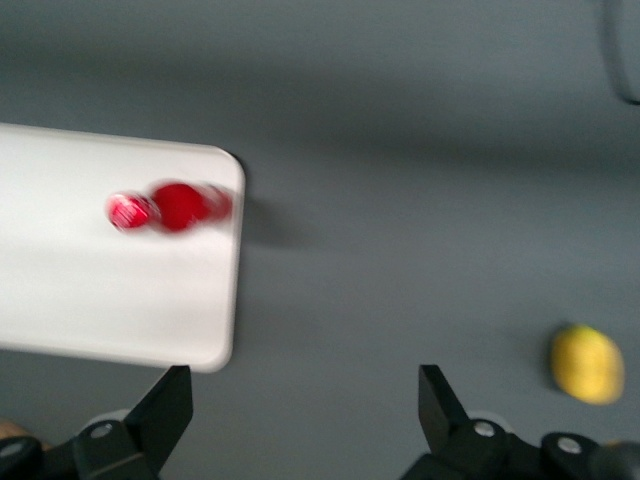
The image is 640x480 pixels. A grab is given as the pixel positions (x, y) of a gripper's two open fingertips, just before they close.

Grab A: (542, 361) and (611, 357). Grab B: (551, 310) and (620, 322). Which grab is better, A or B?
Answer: A

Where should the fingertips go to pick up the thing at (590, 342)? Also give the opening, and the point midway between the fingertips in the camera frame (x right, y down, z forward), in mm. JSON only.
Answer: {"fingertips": [[539, 359], [614, 364]], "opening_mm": 89, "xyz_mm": [298, 144, 450]}

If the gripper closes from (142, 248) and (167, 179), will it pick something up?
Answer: Yes

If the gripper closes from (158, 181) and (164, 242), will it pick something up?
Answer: Yes

